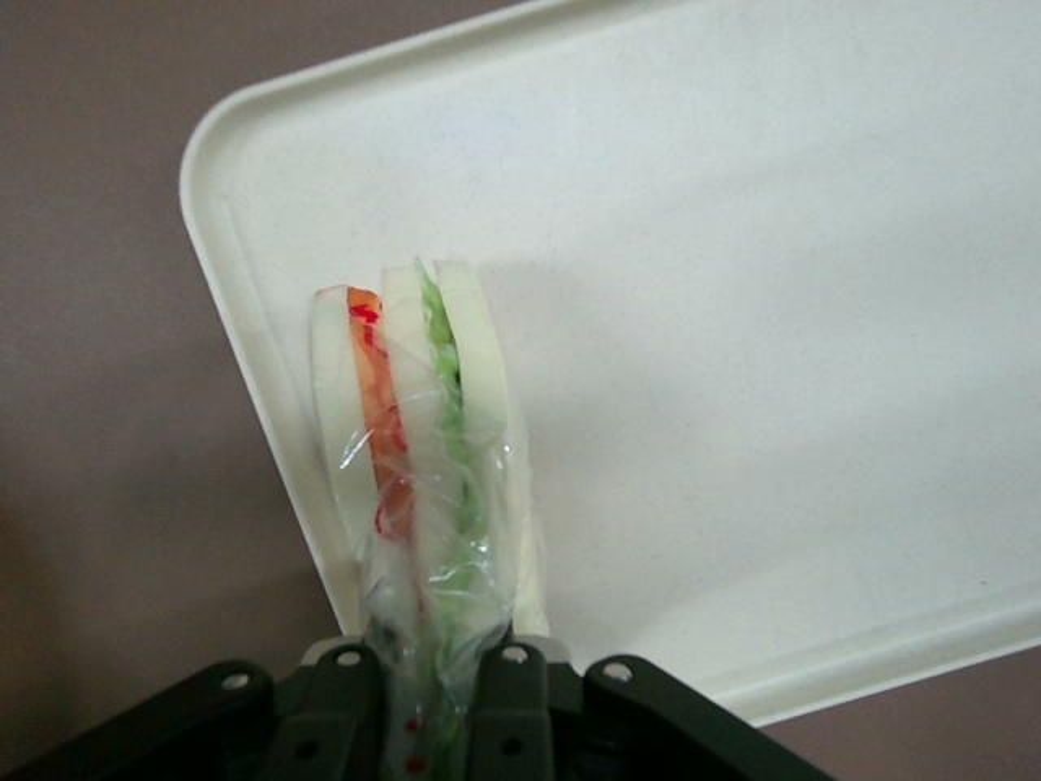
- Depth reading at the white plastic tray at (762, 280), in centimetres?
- 22.1 cm
